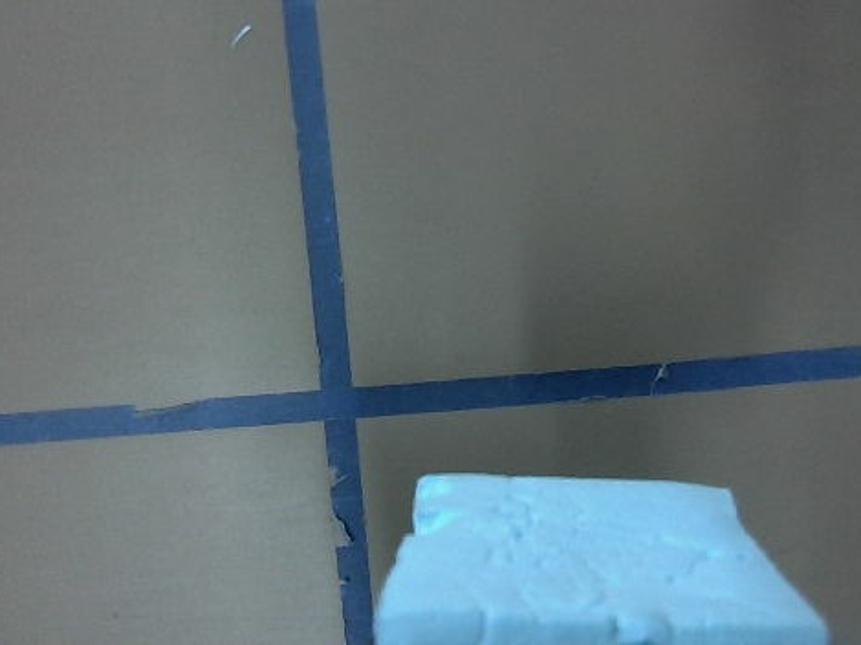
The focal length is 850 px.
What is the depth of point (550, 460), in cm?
26.6
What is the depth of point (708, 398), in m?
0.264
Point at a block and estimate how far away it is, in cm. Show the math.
Position in the image: (565, 605)
Opposite edges: (380, 603), (806, 603)
Span in pixels = 806 − 380 = 426 px
Physical span ≈ 5.7 cm
Distance = focal length × physical span ÷ span in pixels = 850 × 5.7 ÷ 426 = 11.4 cm
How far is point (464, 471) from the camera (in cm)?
26.7
